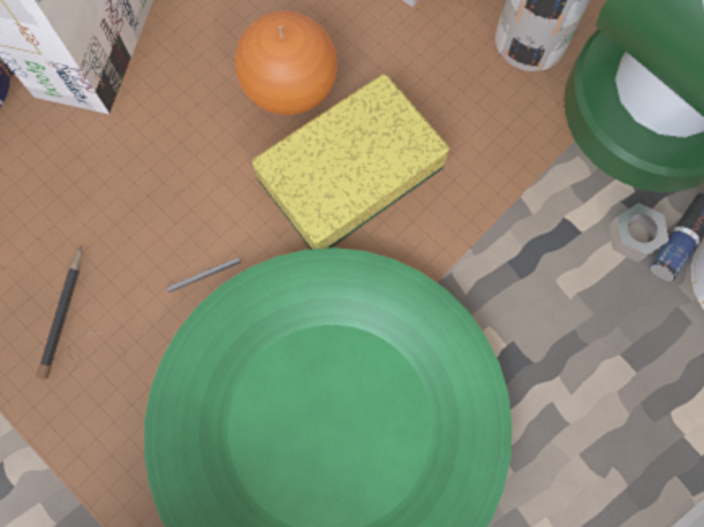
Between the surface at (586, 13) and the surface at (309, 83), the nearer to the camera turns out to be the surface at (309, 83).
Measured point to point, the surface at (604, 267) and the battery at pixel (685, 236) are 5.6 cm apart.
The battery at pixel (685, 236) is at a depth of 47.8 cm.
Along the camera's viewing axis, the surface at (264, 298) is 47.2 cm out.
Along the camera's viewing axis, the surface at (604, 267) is 49.1 cm out.
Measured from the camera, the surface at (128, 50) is 52.9 cm away.
